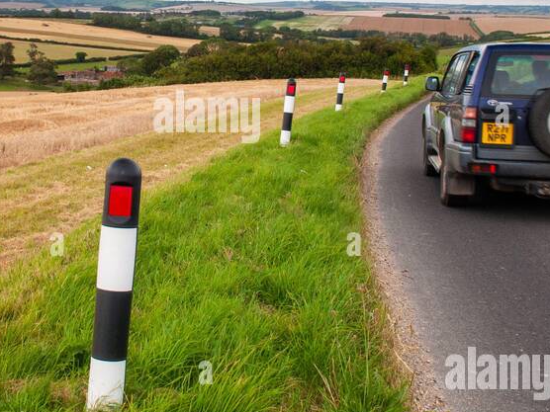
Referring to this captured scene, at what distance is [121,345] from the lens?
3284mm

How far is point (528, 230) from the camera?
333 inches

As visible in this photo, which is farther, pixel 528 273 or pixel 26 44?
pixel 26 44

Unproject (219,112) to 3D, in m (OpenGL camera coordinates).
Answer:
(-1.89, 3.15, -24.87)

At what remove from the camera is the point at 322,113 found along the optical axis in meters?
20.8

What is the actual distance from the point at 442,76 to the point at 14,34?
64429 mm

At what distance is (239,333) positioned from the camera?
4.23 m

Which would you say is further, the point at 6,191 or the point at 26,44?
the point at 26,44

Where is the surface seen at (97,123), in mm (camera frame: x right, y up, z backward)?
(-4850, 2237, -20027)

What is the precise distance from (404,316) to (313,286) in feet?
2.30

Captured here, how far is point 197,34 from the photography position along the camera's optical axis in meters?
78.4

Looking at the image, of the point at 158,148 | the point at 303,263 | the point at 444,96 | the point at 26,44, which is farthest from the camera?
the point at 26,44

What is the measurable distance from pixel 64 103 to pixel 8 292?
26629 millimetres

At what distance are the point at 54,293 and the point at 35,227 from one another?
3283mm

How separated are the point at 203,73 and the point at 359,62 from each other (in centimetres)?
1907

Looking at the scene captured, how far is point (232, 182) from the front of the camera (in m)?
9.08

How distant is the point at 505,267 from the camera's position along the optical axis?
690cm

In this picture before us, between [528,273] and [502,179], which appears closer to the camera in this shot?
[528,273]

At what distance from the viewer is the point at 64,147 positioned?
15.1m

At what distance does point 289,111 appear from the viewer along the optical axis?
1249cm

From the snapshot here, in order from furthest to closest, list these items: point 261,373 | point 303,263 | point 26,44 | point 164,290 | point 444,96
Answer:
point 26,44
point 444,96
point 303,263
point 164,290
point 261,373

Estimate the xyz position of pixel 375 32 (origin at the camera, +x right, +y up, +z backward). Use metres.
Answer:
(9.88, 17.36, -74.97)

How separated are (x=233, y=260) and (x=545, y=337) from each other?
2.21 metres
